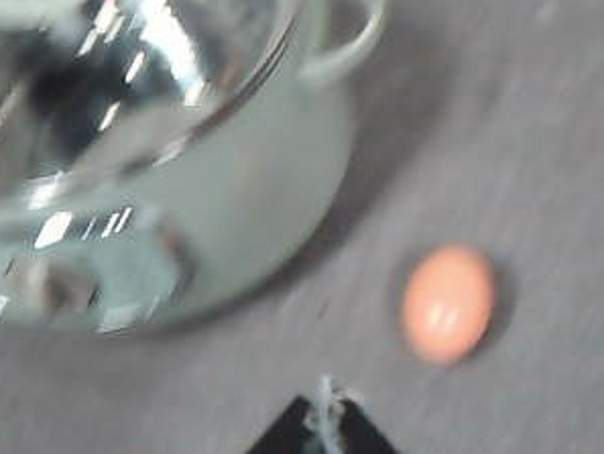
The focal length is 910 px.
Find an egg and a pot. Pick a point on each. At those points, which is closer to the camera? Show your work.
Egg: at (448, 304), depth ≈ 43.5 cm
Pot: at (96, 94), depth ≈ 57.3 cm
Compare the depths: 43.5 < 57.3
Closer: egg
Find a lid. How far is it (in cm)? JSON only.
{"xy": [15, 70], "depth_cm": 54.9}
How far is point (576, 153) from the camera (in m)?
0.51
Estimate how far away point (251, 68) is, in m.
0.41
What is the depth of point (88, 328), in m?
0.51
